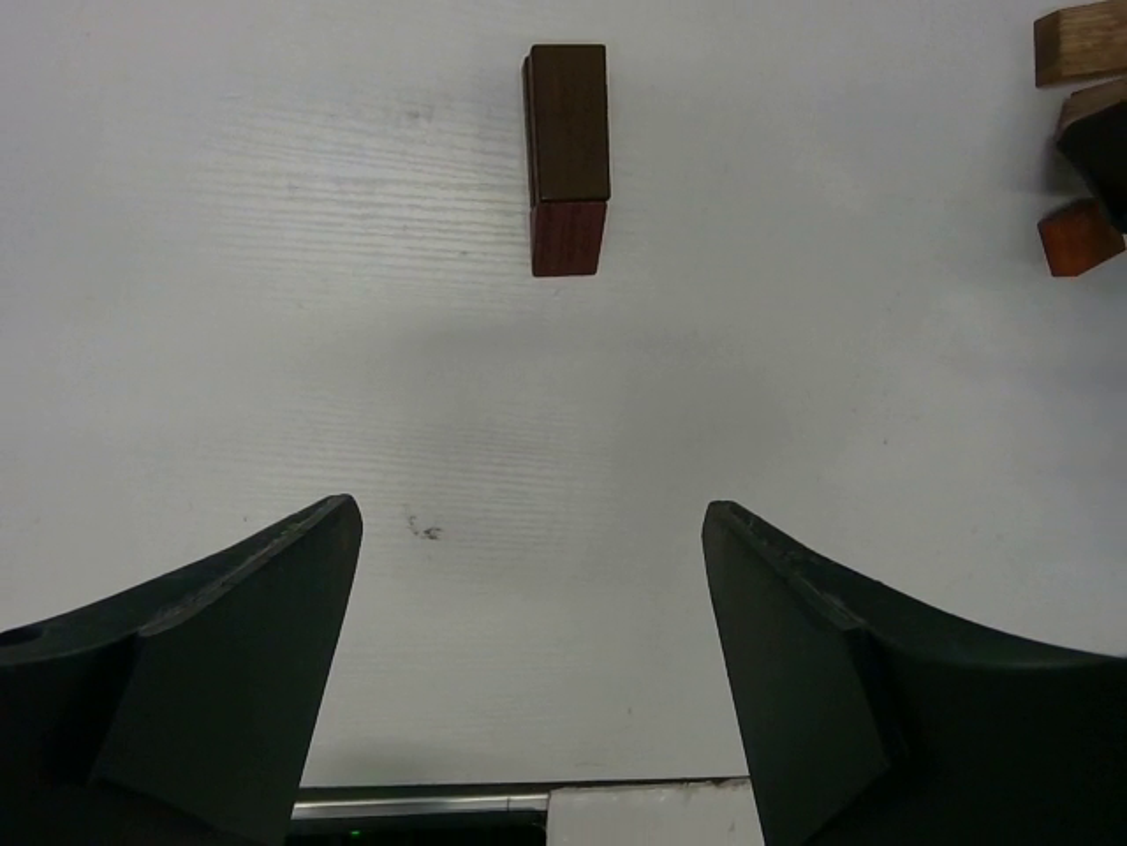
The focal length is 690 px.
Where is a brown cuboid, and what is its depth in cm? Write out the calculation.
Position in the image: (566, 74)
Endpoints: (563, 46), (574, 274)
Apparent span = sqrt((574 - 563)^2 + (274 - 46)^2) = 228 px
Physical span: about 9.0 cm
Distance from the camera = focal length * physical span / apparent span = 690 * 9.0 / 228 = 27.2 cm
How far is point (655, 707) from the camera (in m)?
0.36
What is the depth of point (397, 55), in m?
0.28
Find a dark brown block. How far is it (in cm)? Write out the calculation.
Position in the image: (1078, 237)
Endpoints: (1061, 208), (1093, 266)
Apparent span = sqrt((1093 - 1061)^2 + (266 - 208)^2) = 66 px
Physical span: about 3.3 cm
Distance from the camera = focal length * physical span / apparent span = 690 * 3.3 / 66 = 34.5 cm
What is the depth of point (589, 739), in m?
0.36
